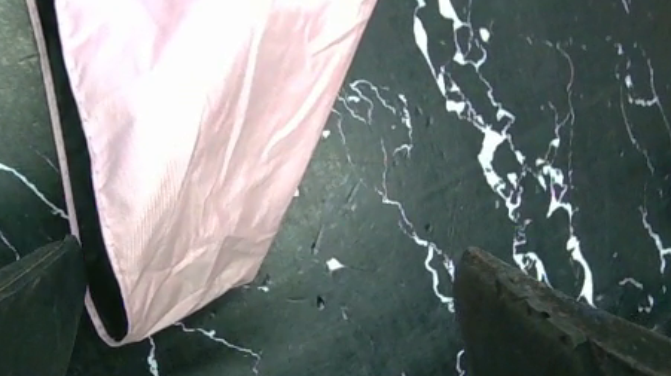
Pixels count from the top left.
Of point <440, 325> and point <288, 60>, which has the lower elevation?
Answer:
Point <440, 325> is lower.
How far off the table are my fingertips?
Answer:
The drop is 2.0 inches.
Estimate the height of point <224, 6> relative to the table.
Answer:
It's 2.3 inches up.
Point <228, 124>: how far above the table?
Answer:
It's 2.0 inches up.
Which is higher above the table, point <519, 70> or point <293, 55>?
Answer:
It's point <293, 55>.
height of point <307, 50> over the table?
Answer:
It's 1.9 inches up.
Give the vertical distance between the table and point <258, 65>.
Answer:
Its height is 2.1 inches.
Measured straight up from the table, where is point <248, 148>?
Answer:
It's 1.8 inches up.
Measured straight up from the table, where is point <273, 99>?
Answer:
It's 1.9 inches up.
